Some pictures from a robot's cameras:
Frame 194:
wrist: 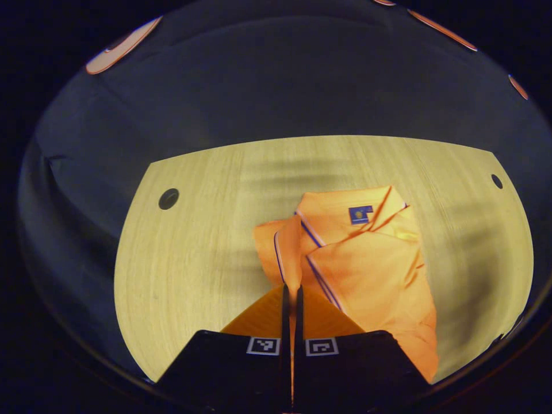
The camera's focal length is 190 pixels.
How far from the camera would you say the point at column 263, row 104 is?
29.9 cm
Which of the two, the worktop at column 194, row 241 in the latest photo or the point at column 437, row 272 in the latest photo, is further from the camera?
the worktop at column 194, row 241 in the latest photo
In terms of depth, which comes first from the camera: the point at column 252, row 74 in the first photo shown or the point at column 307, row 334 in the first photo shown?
the point at column 307, row 334 in the first photo shown
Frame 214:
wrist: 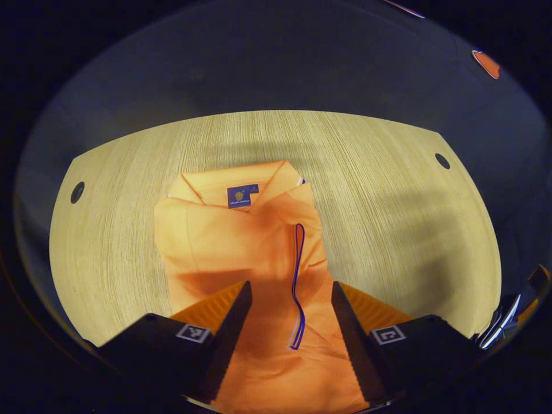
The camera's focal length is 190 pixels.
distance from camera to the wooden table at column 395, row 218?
21.8 cm
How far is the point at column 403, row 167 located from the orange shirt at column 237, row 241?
31.4 cm
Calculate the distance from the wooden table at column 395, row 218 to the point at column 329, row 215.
10.1 cm
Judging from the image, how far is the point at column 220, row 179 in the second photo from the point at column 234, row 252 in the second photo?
10.6 cm
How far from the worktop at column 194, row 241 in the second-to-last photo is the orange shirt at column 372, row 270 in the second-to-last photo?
27.4 cm
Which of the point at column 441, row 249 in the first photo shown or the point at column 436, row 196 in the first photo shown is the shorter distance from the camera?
the point at column 441, row 249 in the first photo shown
